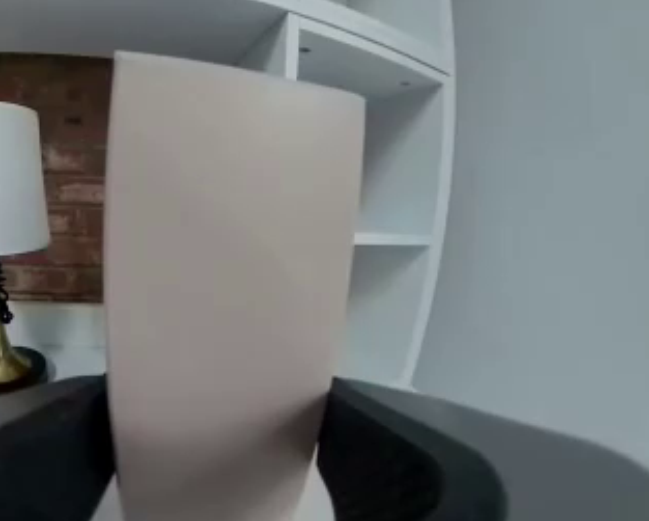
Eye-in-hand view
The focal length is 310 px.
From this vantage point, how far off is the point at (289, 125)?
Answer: Maybe 6.5 centimetres.
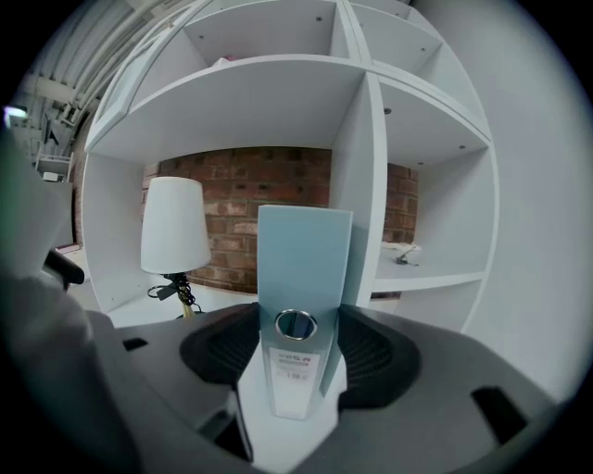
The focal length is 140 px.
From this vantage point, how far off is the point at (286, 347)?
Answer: Maybe 9.9 centimetres.
